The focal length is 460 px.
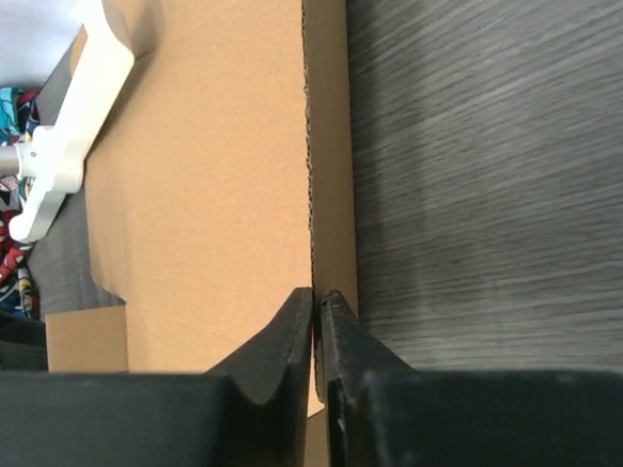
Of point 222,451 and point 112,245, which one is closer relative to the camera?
point 222,451

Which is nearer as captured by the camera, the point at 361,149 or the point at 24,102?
the point at 361,149

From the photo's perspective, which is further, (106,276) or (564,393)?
(106,276)

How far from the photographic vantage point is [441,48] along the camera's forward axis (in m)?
0.164

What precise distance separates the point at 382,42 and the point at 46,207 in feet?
1.353

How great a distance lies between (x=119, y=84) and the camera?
316 millimetres

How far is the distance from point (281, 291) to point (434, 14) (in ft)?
0.451

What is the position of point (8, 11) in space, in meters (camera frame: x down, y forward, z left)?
(-0.195, 0.412, 0.266)

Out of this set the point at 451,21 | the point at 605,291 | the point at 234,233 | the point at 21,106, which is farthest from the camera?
the point at 21,106

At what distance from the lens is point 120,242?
374mm

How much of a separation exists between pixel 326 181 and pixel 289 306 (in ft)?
0.178

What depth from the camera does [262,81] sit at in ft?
0.760

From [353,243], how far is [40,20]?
415 millimetres

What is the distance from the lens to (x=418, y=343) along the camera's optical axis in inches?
7.01

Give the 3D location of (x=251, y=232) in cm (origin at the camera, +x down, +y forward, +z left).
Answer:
(0.0, 24.4, 3.1)

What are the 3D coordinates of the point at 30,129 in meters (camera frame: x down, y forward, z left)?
(-0.116, 0.524, 0.314)

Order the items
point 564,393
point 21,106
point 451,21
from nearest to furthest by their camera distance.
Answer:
point 564,393
point 451,21
point 21,106

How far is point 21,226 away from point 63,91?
0.162 m

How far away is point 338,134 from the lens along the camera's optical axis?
173 mm

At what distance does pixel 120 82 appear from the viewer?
315 mm

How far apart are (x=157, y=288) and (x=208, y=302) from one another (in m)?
0.069

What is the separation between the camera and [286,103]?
0.720 feet

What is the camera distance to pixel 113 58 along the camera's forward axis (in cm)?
29.0
